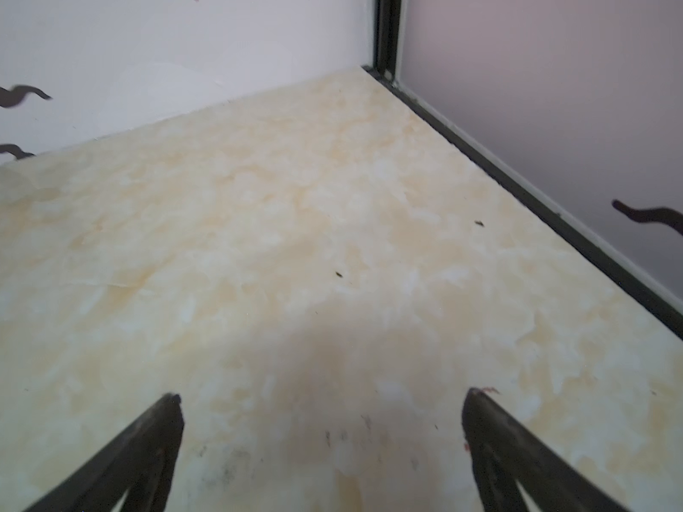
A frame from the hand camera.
Please give distance of the spot at pixel (191, 50) from the spot at pixel (160, 111).
A. 30 millimeters
B. 96 millimeters
C. 53 millimeters
B. 96 millimeters
Compute the depth of the spot at pixel (383, 408) in camera coordinates.
A. 162 millimeters
B. 99 millimeters
A. 162 millimeters
Straight-line distance, the spot at pixel (637, 17) to the spot at pixel (591, 466)?
A. 119 millimeters
B. 259 millimeters
C. 55 millimeters
B. 259 millimeters
the camera and the spot at pixel (428, 465) more than 70 millimeters apart?
A. Yes
B. No
A. Yes
What distance is the spot at pixel (160, 111) from the camera at?
A. 185 millimeters
B. 406 millimeters
C. 84 millimeters
B. 406 millimeters
